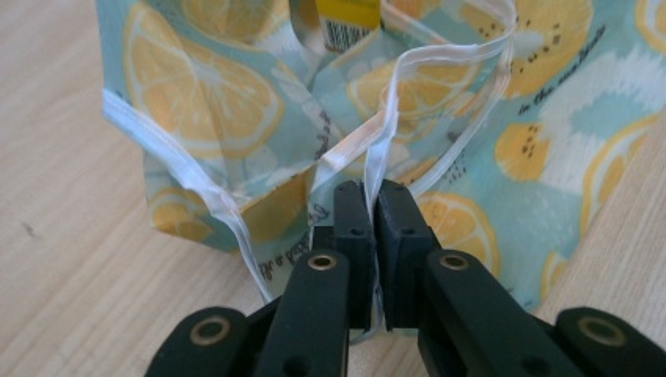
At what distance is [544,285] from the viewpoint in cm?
11.6

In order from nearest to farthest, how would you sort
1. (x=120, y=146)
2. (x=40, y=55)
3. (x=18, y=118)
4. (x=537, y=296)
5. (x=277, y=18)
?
(x=537, y=296) < (x=277, y=18) < (x=120, y=146) < (x=18, y=118) < (x=40, y=55)

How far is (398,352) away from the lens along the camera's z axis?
5.03 inches

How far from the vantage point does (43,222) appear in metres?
0.18

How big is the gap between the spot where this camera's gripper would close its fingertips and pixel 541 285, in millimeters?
65

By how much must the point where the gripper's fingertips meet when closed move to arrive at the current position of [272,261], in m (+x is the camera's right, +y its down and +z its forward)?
(-0.030, 0.017, 0.002)

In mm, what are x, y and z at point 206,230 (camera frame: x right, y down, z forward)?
(-45, 15, 121)

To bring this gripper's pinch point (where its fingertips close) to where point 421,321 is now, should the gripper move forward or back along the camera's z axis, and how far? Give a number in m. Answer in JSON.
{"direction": "back", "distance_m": 0.038}

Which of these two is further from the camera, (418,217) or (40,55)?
(40,55)

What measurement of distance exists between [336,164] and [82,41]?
239 millimetres

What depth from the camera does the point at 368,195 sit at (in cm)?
9.9

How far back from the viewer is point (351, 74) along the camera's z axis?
6.56 inches

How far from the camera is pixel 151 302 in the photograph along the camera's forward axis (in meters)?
0.15

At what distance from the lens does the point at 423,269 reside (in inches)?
2.99

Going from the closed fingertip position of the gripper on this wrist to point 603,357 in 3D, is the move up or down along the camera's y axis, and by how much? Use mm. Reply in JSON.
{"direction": "down", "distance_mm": 18}

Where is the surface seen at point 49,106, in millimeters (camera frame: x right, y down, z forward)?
(-180, -52, 214)

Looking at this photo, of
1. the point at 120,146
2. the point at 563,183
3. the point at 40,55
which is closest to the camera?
the point at 563,183

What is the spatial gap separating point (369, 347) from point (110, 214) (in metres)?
0.14

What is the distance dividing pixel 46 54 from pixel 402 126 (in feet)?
0.84

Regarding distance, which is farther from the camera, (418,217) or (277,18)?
(277,18)

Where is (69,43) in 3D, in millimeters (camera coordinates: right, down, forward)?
(-185, -102, 237)

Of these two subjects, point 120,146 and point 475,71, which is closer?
point 475,71

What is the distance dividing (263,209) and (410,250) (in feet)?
0.15

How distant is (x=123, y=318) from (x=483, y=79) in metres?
0.19

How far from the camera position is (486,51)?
139 millimetres

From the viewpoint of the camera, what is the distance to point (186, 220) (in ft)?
0.37

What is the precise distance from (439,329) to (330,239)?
0.105ft
